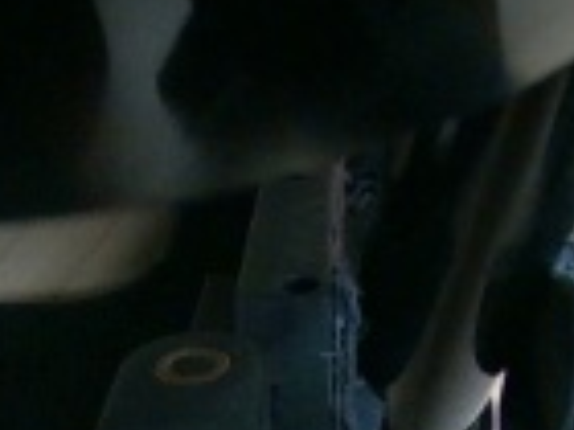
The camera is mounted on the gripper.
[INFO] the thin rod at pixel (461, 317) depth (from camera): 8 cm
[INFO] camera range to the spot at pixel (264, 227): 9 cm
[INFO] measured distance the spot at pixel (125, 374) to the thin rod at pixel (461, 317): 3 cm
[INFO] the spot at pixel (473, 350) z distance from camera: 9 cm
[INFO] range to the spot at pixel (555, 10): 5 cm
